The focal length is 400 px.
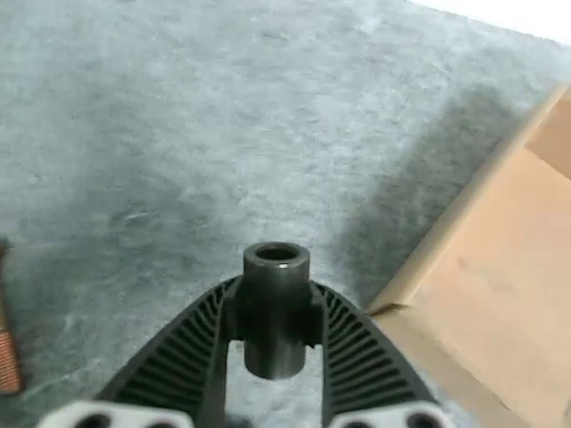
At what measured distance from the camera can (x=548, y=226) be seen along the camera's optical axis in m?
0.230

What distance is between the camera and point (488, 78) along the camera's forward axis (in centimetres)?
26.6

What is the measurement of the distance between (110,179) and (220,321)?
0.490ft

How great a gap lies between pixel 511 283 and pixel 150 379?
19.7cm

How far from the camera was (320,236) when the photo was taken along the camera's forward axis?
219mm

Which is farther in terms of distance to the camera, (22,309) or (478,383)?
(22,309)

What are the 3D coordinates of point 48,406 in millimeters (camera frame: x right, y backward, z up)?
(-110, -179, -85)

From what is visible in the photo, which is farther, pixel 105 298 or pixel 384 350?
pixel 105 298

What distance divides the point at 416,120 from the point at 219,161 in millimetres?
124

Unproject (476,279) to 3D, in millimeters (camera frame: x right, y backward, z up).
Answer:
(96, -215, -34)

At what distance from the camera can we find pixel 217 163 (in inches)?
9.03

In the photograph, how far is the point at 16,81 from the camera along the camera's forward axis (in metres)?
0.239

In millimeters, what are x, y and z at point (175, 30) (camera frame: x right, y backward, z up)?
(-78, -261, 119)

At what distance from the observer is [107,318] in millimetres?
194

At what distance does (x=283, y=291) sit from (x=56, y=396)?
14.1 centimetres

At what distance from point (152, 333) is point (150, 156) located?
97 millimetres

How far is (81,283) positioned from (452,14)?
0.950 feet

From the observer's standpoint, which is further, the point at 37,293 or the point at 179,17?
the point at 179,17

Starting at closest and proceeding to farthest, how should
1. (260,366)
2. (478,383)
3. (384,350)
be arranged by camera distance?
1. (384,350)
2. (260,366)
3. (478,383)

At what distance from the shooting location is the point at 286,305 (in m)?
0.108

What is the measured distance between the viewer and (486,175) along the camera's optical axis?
0.641 feet

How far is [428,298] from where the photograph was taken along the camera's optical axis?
0.209 m

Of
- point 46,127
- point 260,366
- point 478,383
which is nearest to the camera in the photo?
point 260,366
